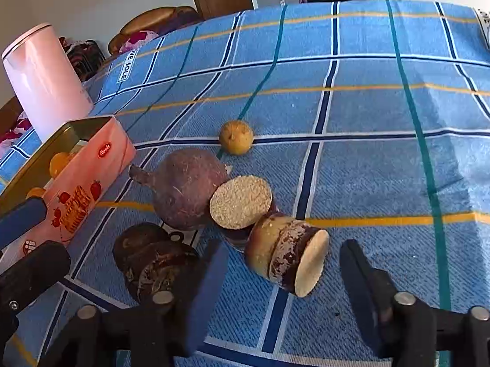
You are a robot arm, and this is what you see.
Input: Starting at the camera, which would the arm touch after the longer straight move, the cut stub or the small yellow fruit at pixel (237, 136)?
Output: the small yellow fruit
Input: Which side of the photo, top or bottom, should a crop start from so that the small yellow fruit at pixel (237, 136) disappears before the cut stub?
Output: top
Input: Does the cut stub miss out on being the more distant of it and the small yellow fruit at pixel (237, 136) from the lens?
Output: yes
